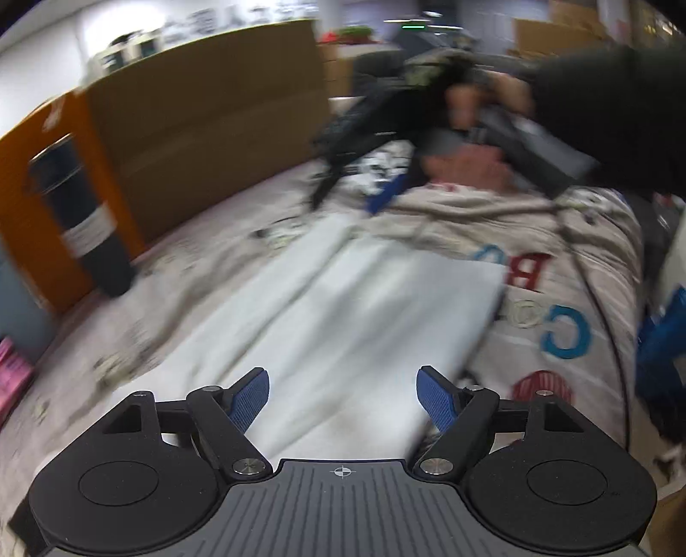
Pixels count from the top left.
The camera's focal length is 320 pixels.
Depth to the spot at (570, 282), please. I'd say 217 millimeters.
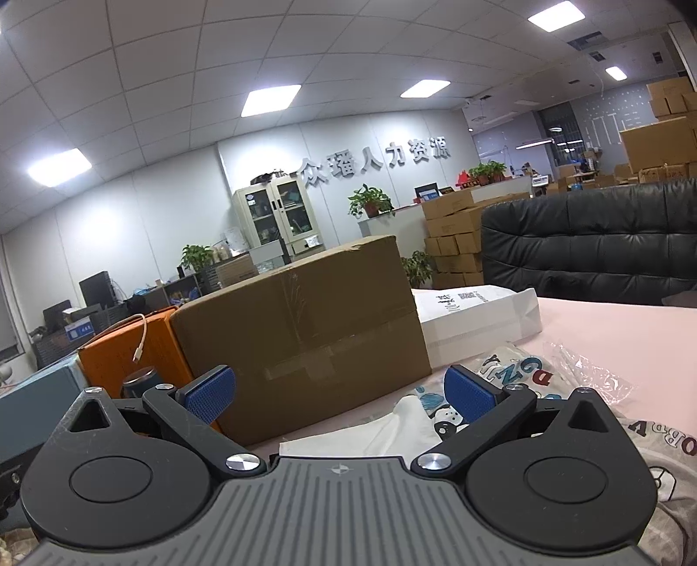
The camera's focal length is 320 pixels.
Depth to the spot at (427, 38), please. I'd say 2388 millimeters.
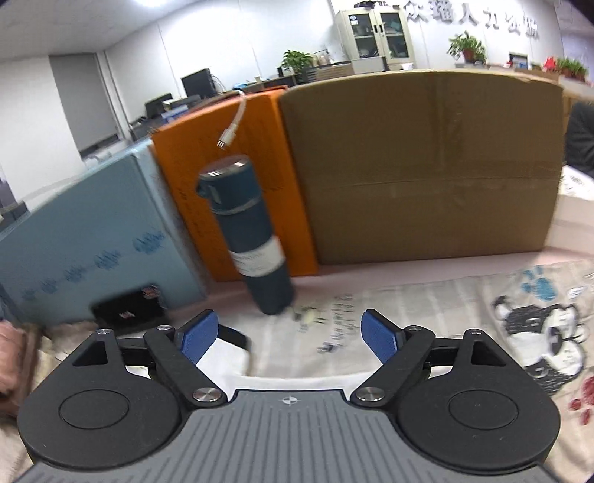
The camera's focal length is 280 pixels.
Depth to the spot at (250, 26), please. I'd say 2701 millimeters.
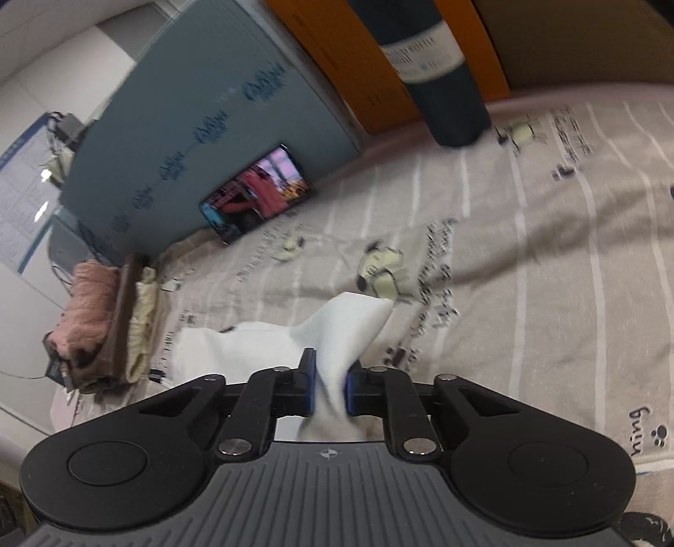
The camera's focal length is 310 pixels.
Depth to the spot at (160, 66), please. I'd say 258 millimeters.
